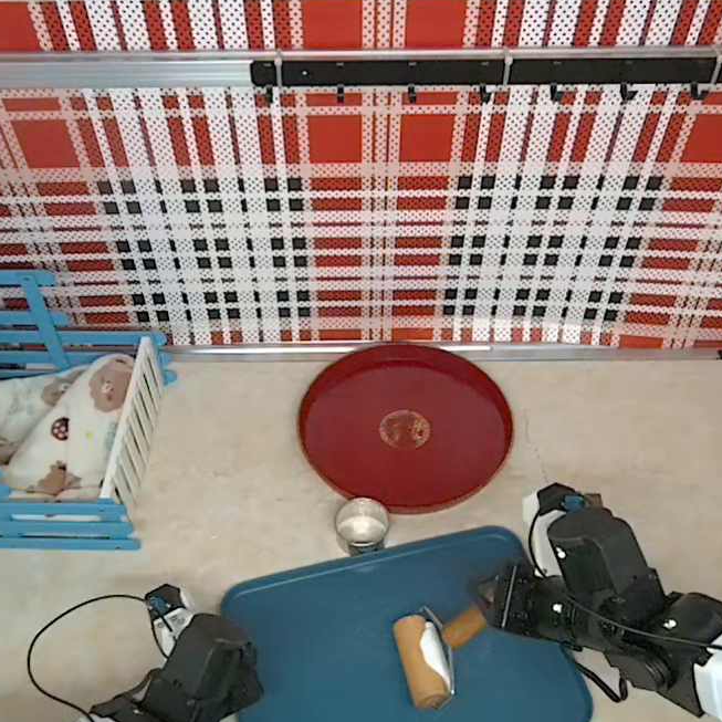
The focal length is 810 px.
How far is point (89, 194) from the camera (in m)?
1.079
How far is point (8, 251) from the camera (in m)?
1.151
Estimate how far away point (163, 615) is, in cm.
81.1
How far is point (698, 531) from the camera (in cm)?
105.1
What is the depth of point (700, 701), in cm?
58.9
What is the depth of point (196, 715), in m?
0.694
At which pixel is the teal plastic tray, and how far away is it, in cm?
(338, 717), 87.2 cm
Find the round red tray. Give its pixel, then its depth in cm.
(407, 428), 114.2 cm
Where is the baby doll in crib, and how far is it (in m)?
(50, 435), 1.055 m
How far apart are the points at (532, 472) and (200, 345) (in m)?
0.555
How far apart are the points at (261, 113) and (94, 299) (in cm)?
41.5
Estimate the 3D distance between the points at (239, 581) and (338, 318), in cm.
47.6
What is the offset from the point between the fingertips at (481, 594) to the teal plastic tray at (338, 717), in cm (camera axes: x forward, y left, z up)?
1.9, 15.1, -13.6
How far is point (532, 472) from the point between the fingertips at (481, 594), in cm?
29.5
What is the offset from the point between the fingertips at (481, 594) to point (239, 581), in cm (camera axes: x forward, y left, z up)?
12.9, 27.4, -1.0
